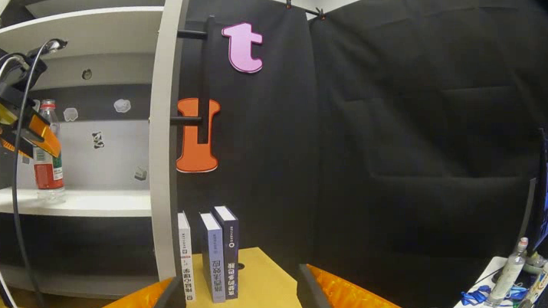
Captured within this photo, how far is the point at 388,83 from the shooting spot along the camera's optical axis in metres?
0.886

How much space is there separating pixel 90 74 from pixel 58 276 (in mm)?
641

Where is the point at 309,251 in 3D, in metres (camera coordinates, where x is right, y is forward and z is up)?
(0.193, 1.137, -0.550)

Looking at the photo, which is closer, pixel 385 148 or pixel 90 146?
pixel 90 146

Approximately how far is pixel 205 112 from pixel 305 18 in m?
1.154

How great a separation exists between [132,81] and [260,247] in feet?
2.936

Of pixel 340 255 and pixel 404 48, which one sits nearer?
pixel 404 48

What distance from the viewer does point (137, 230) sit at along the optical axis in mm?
671

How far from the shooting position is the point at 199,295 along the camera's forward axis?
23.03 inches

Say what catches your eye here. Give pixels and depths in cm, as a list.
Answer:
- door (168, 119): 16.1 cm

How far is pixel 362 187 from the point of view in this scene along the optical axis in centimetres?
99.3

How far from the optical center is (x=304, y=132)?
107.6 centimetres

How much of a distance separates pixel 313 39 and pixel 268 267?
1.189 meters

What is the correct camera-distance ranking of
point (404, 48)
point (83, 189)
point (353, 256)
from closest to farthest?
point (83, 189) < point (404, 48) < point (353, 256)

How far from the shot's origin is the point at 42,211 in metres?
0.278

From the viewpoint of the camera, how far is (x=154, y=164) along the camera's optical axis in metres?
0.159

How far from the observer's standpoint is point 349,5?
3.096ft

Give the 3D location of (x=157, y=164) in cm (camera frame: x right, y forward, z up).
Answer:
(-8.3, 16.0, -0.8)
